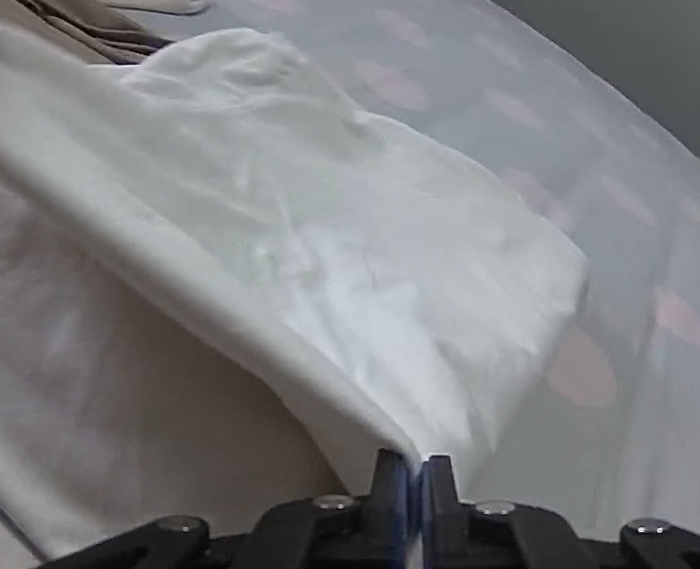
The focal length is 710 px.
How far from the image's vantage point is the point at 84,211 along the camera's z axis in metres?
0.160

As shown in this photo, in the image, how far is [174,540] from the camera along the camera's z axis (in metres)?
0.083

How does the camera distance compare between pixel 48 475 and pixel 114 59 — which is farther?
pixel 114 59

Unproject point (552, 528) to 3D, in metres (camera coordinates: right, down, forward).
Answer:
(0.026, 0.032, 0.087)

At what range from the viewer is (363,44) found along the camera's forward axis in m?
0.624

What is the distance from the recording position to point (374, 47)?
62.8cm

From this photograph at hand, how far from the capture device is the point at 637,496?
0.310 metres

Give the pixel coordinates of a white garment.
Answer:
(336,234)

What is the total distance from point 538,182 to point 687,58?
1.329 metres

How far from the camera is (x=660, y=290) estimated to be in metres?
0.516

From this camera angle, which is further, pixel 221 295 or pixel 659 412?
pixel 659 412

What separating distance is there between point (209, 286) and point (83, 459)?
8.4cm

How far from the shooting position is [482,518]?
0.312 feet

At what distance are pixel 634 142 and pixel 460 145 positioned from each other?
1.336ft

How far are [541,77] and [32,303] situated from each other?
76.5cm

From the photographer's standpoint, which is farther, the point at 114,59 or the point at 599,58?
the point at 599,58

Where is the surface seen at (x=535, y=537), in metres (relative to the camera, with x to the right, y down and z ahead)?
(0.023, 0.032, 0.085)

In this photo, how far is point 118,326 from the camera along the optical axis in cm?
23.7
